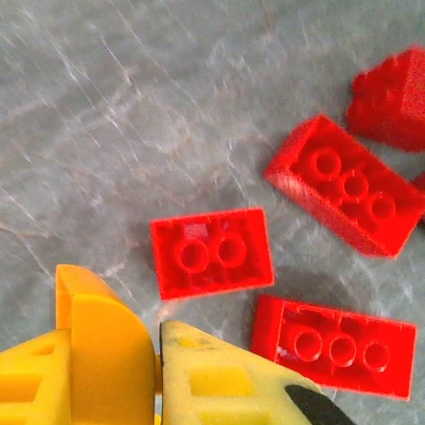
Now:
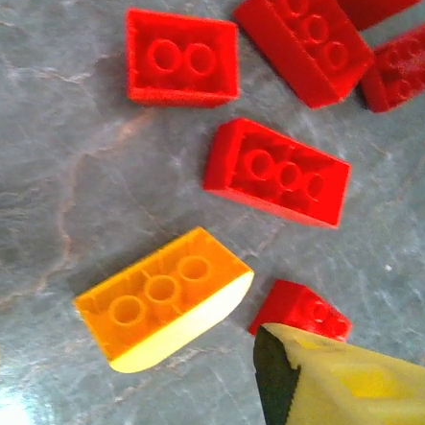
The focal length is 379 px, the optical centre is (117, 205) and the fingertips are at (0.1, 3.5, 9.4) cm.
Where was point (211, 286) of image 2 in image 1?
out of view
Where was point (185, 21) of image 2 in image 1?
[209, 217]
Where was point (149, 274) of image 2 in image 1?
out of view
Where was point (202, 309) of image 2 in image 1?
out of view
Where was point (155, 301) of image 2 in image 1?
out of view
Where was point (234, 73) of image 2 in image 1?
[267, 257]
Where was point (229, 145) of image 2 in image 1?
[270, 324]
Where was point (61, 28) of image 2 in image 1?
[93, 227]
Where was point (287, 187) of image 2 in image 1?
[341, 363]
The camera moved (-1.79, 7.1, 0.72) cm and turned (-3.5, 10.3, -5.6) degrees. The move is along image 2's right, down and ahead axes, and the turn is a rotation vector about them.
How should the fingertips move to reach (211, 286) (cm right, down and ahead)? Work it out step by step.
In image 1: out of view, so can't triangulate
Estimated depth ≈ 14.5 cm
Right of the camera = (x − centre x) × depth / focal length = (211 − 117) × 14.5 / 379 = 3.6 cm
Down from the camera = (y − centre y) × depth / focal length = (286 − 205) × 14.5 / 379 = 3.1 cm
Offset = (right, down, depth) − fingertips = (3.6, 3.1, 14.5) − (0.1, 3.5, 9.4) = (3.5, -0.4, 5.1) cm
Between the fingers? no
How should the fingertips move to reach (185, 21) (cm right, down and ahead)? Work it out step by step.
In image 1: (209, 217)
Lens distortion: small
With the camera's turn undone = (209, 217) rotated by (3.5, -10.3, 5.6) degrees = (139, 199)
Shift in y = 199 − 21 = 178 px
Pixels from centre = 199 − 205 = -6 px
Depth = (focal length × move down − pixels from centre × move ahead) / shift = (379 × 7.1 − (-6) × 0.72) / 178 = (2690.9 − (-4.32)) / 178 = 2695.22 / 178 = 15.1 cm
Right of the camera = (x − centre x) × depth / focal length = (185 − 117) × 15.1 / 379 = 2.7 cm
Down from the camera = (y − centre y) × depth / focal length = (21 − 205) × 15.1 / 379 = -7.3 cm
Offset = (right, down, depth) − fingertips = (2.7, -7.3, 15.1) − (0.1, 3.5, 9.4) = (2.6, -10.8, 5.7) cm
Between the fingers? no
